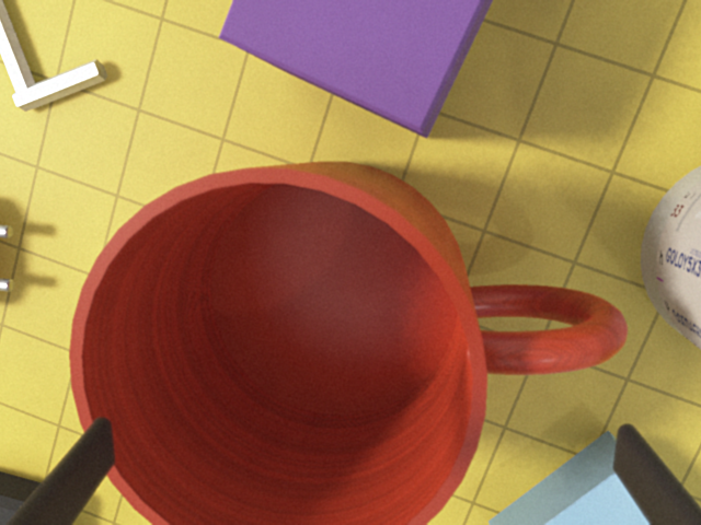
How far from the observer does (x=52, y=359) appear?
23.6 cm

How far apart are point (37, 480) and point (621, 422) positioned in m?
0.22

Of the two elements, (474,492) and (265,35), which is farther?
(474,492)

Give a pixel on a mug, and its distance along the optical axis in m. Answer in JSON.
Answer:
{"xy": [303, 349], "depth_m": 0.218}

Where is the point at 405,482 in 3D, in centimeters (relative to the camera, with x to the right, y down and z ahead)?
(1.4, 5.4, 15.4)

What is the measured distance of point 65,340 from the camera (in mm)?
234

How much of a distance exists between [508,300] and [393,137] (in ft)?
0.21

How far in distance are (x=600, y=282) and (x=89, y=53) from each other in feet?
0.62

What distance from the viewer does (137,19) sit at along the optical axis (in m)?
0.21

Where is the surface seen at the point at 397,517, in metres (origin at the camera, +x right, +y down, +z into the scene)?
(0.011, 0.058, 0.141)

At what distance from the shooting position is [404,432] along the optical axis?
185 mm

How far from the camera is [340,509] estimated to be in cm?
15.9

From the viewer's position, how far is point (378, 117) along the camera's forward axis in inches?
8.04

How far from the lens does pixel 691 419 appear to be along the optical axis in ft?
0.68

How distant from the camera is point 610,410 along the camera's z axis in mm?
211

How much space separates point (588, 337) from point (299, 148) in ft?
0.38
